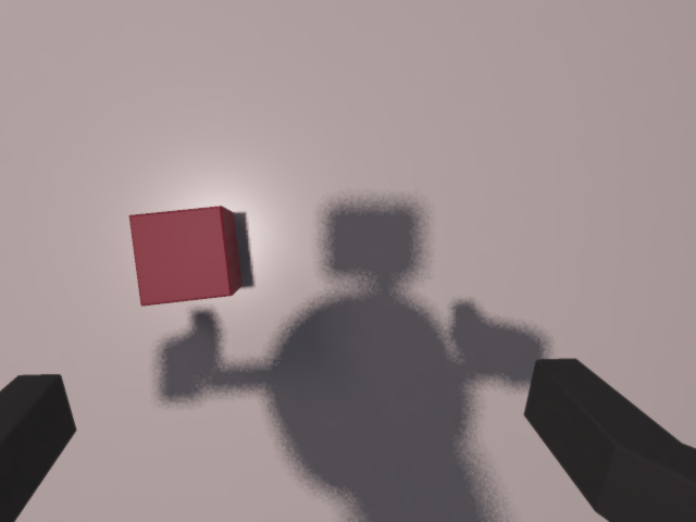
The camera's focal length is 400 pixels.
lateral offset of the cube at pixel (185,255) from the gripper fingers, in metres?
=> 0.040 m left
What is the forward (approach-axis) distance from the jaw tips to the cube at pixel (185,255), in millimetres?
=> Approx. 64 mm
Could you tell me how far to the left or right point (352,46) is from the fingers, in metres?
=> 0.024 m right
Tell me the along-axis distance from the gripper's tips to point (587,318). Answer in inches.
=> Approx. 3.5 in
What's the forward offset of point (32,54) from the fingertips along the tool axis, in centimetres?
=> Approx. 11.9 cm
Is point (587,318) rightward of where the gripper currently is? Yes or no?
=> Yes
